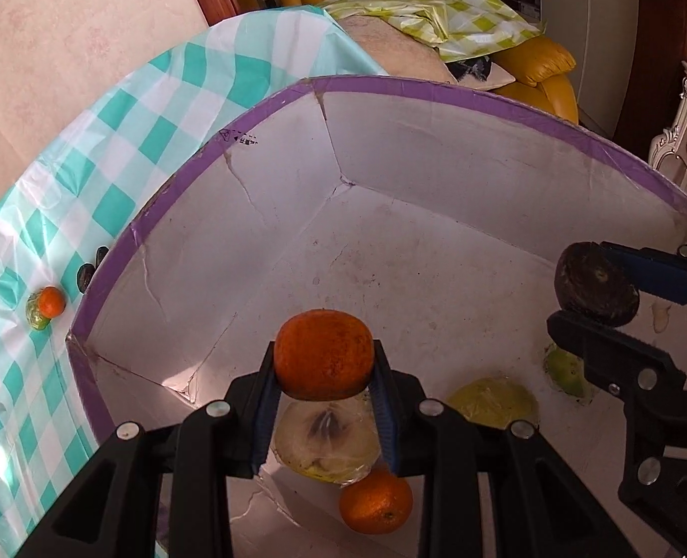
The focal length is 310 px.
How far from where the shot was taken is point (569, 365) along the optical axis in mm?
138

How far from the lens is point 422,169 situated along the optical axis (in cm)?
22.2

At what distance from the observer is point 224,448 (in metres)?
0.07

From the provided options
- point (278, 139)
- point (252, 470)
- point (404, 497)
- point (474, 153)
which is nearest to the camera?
point (252, 470)

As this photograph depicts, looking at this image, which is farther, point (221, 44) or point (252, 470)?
point (221, 44)

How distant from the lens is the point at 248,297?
0.24 m

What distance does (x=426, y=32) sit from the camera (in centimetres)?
54.5

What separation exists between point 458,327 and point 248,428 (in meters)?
0.17

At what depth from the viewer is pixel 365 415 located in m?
0.16

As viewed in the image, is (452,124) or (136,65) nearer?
(452,124)

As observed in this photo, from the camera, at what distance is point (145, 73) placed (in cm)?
30.9

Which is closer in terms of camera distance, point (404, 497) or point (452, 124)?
point (404, 497)

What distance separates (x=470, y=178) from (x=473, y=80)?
2.340 feet

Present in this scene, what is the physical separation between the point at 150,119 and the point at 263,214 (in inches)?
10.85

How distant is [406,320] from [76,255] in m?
0.43

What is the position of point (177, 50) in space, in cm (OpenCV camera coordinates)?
(-22.1, -31.2, 28.8)

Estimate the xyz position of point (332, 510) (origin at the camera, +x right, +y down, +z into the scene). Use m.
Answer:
(-0.005, 0.144, 0.153)

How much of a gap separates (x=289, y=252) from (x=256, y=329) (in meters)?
0.07

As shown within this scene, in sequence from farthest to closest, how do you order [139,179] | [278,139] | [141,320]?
[139,179], [278,139], [141,320]

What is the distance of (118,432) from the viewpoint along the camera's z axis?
0.06m

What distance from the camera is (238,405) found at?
81 mm

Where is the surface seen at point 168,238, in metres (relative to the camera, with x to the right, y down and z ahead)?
(-0.107, -0.025, 0.167)

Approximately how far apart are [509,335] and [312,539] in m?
0.18
